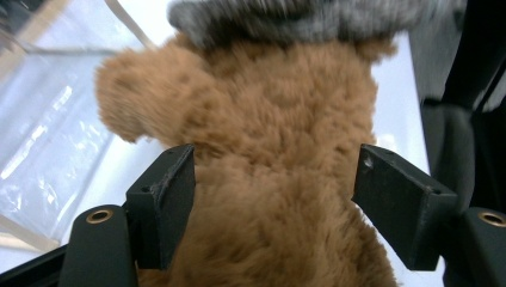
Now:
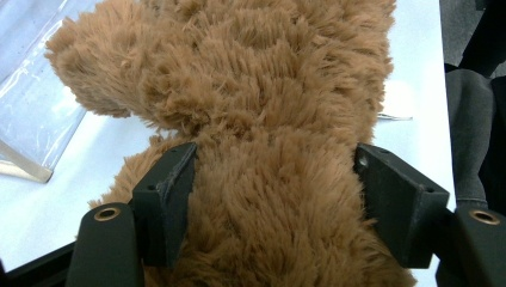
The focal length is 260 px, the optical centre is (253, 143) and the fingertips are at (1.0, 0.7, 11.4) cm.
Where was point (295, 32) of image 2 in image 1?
[269, 142]
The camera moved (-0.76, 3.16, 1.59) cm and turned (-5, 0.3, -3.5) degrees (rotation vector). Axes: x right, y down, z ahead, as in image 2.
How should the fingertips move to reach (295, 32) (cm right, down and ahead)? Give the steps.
Match in image 1: (269, 142)
Lens distortion: small
Without the rotation = (269, 142) rotated by (5, -0.3, 3.5) degrees = (268, 120)
Shift in y = 120 - 32 = 88 px
Pixels from centre = 120 - 143 = -23 px
Depth = (focal length * move down - pixels from centre * move ahead) / shift = (260 * 3.16 - (-23) * 1.59) / 88 = (821.6 - (-36.57)) / 88 = 858.17 / 88 = 9.8 cm
Right of the camera = (x - centre x) * depth / focal length = (295 - 253) * 9.8 / 260 = 1.6 cm
Down from the camera = (y - centre y) * depth / focal length = (32 - 143) * 9.8 / 260 = -4.2 cm
Offset = (right, down, depth) - fingertips = (1.6, -4.2, 9.8) - (1.0, 0.7, 11.4) = (0.6, -4.9, -1.6) cm
Would closing now pinch that exact spot? no
